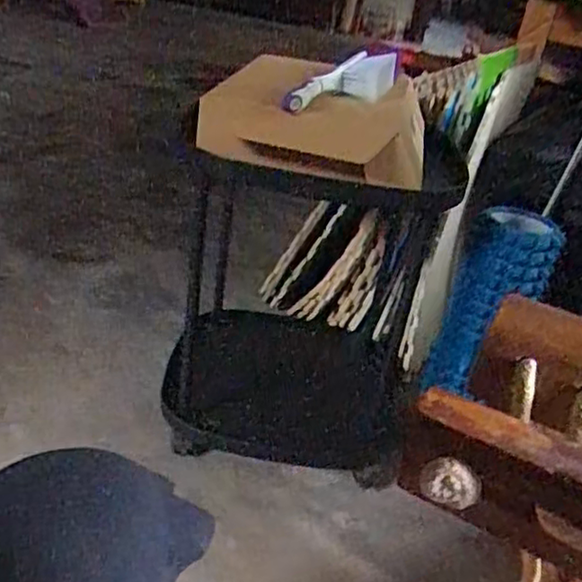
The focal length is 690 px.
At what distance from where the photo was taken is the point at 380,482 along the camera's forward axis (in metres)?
1.13

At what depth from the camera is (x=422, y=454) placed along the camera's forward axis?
1.12 meters

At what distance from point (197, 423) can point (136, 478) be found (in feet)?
2.33

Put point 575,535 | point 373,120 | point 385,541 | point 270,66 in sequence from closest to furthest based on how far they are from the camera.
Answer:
1. point 575,535
2. point 270,66
3. point 373,120
4. point 385,541

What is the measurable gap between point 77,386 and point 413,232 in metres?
0.71

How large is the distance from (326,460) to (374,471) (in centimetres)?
8.2

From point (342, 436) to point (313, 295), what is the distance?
1.342ft

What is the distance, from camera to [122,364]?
1.35 metres

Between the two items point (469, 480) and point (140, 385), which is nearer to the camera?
point (469, 480)

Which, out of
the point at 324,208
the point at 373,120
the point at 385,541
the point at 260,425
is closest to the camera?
the point at 373,120

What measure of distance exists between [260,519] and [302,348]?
11.69 inches

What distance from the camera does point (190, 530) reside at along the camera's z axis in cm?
46.5

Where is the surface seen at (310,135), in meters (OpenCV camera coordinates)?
(0.025, -0.201, 0.905)

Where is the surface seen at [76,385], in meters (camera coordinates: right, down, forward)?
(-0.420, 0.186, 1.344)

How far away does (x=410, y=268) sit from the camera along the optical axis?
4.230 ft

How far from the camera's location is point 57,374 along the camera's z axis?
1.33 meters

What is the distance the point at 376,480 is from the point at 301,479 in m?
0.12

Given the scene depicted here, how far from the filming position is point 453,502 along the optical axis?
18.2 cm

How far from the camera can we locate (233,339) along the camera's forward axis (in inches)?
46.82

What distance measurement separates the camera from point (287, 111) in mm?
831

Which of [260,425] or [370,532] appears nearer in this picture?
[370,532]

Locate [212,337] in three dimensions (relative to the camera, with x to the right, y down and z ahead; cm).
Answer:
(-13.6, 8.0, 119.2)
